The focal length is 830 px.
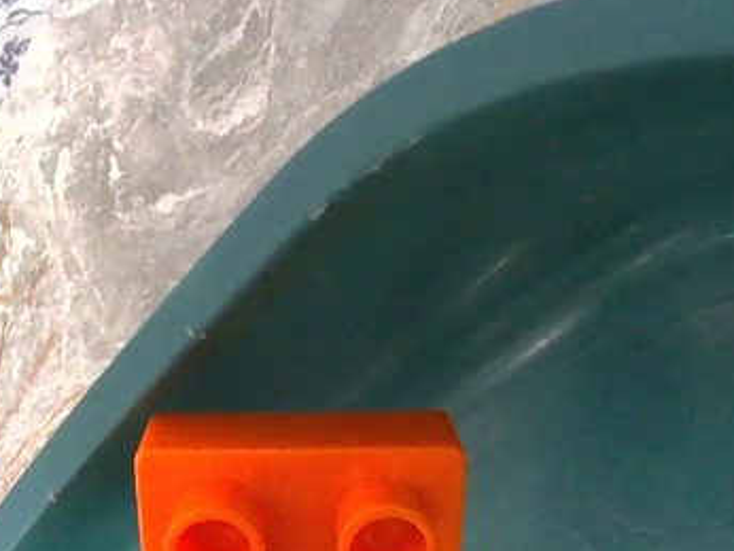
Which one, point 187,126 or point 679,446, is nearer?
point 679,446

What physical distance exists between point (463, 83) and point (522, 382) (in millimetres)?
64

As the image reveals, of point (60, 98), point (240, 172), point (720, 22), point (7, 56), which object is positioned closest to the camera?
point (720, 22)

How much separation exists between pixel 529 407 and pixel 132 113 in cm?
10.6

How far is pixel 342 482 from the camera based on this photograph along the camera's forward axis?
0.251 feet

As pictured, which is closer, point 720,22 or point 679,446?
point 720,22

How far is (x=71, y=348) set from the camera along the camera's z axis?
19.2cm

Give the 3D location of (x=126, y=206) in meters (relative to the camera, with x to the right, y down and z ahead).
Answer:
(-0.053, -0.015, 0.179)

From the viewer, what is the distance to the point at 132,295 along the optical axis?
0.178 m

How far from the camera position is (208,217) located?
0.540 ft

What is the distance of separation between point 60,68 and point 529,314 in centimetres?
13.2

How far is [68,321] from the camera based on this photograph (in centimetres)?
19.2

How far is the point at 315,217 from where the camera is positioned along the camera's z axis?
0.254ft

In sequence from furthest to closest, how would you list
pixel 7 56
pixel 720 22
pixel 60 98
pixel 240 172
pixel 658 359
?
pixel 7 56
pixel 60 98
pixel 240 172
pixel 658 359
pixel 720 22

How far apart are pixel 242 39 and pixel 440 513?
0.109 metres

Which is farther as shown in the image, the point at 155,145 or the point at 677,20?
the point at 155,145

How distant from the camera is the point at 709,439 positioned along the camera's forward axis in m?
0.111

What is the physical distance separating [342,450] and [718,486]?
0.198 feet

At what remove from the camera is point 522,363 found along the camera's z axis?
120 millimetres

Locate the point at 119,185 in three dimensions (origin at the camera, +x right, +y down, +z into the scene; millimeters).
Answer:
(-54, -20, 179)

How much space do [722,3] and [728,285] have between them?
5.6 centimetres

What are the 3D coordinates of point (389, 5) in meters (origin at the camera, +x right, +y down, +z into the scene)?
(0.003, -0.044, 0.141)

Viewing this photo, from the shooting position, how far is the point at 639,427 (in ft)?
0.379
